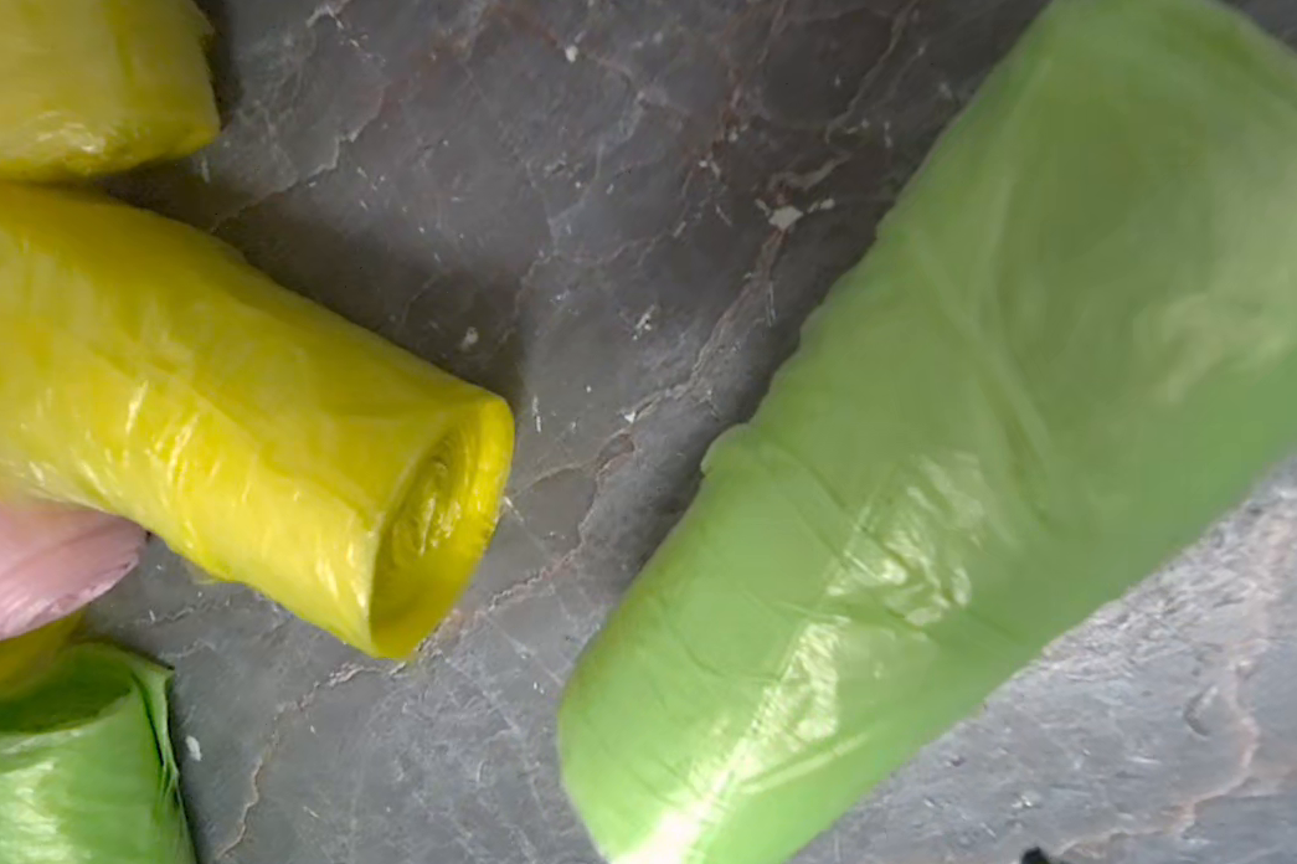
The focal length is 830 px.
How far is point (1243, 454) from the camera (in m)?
0.100
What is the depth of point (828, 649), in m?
0.118
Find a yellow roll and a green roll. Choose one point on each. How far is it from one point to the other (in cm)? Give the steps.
Yellow roll: at (107, 359), depth ≈ 16.0 cm
Green roll: at (1167, 256), depth ≈ 9.1 cm
Gap in the image plane ≈ 16.3 cm
Depth gap = 16.0 - 9.1 = 6.9 cm
Distance = √(gap in the image plane² + depth gap²) = √(16.3² + 6.9²) = 17.7 cm
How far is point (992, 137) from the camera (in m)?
0.099
